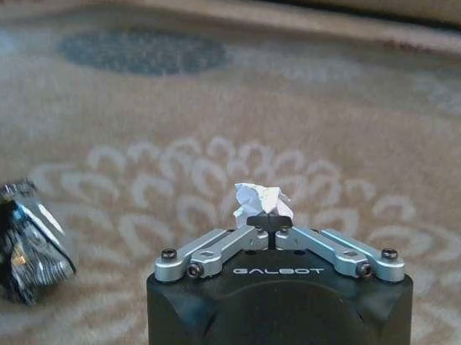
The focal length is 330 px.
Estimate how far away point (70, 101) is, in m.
0.46
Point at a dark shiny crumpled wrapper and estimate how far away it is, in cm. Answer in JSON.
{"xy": [23, 240], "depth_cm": 19.1}
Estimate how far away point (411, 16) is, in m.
1.64
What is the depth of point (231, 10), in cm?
134.6
